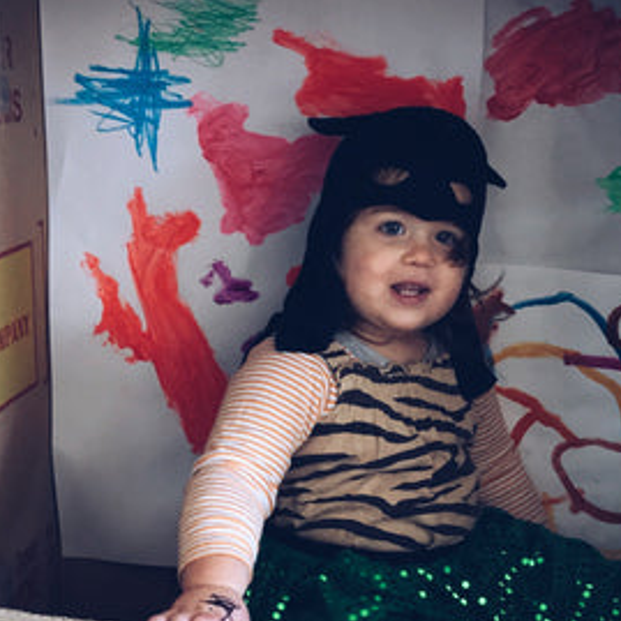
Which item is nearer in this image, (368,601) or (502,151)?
(368,601)

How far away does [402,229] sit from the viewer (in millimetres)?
1058

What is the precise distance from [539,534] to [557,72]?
36 cm

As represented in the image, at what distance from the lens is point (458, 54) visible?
43.8 inches

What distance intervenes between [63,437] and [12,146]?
0.24 m

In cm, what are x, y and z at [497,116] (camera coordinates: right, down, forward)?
(15, -15, 112)

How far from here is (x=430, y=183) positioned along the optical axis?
1044mm

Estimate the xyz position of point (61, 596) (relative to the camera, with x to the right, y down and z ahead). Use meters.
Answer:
(-0.20, 0.23, 1.17)

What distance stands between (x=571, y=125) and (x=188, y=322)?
1.12 ft

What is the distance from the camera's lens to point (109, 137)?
1.12 metres

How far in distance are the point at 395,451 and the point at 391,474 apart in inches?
0.7

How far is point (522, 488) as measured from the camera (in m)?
1.15

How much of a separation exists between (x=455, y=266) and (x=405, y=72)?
0.53 feet

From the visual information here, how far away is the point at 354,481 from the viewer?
3.47 ft

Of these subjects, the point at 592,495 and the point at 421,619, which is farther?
the point at 592,495

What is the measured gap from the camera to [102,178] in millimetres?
1129

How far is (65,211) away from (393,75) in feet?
0.89

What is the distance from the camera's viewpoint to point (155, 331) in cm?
116

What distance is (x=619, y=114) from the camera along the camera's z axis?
1.11m

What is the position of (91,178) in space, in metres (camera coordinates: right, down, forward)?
(-0.17, -0.10, 1.13)

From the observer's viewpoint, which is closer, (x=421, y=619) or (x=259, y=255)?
(x=421, y=619)
